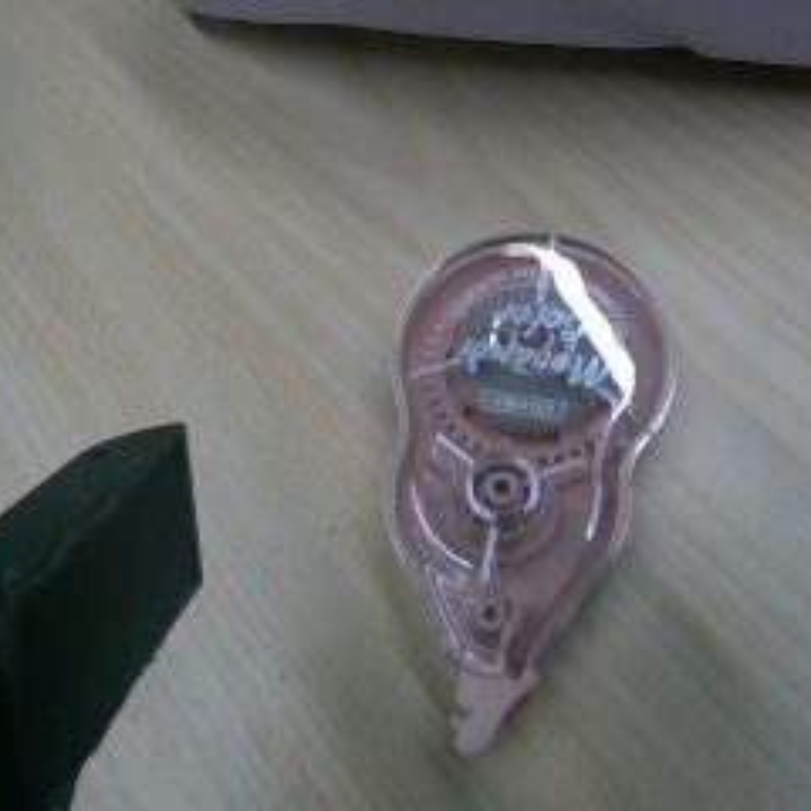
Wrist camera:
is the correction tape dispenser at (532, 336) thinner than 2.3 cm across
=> No.
